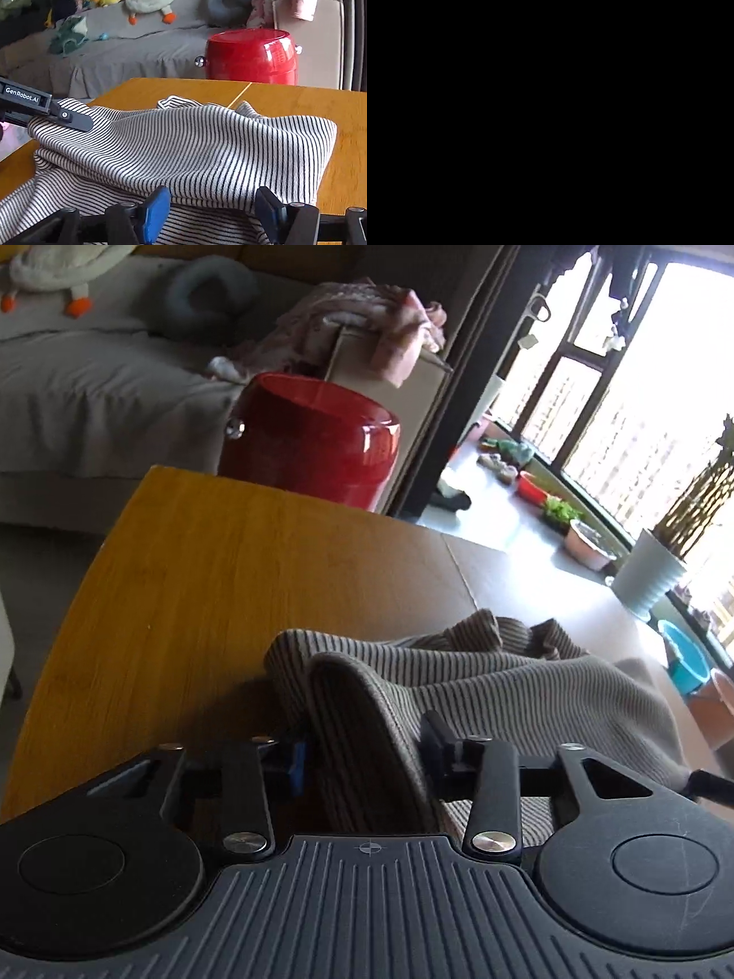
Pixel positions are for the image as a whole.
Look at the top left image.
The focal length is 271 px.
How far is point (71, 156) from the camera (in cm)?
20.8
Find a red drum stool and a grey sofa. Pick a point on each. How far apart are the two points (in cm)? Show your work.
Red drum stool: at (251, 57), depth ≈ 63.7 cm
Grey sofa: at (136, 46), depth ≈ 135.7 cm
Difference across the image ≈ 56.7 cm
Depth difference = 135.7 − 63.7 = 72.0 cm
Total distance = √(difference across the image² + depth difference²) = √(56.7² + 72.0²) = 91.6 cm
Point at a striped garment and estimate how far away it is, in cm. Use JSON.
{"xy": [194, 144], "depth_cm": 19.7}
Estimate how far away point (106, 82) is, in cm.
133.6
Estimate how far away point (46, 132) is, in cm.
23.4
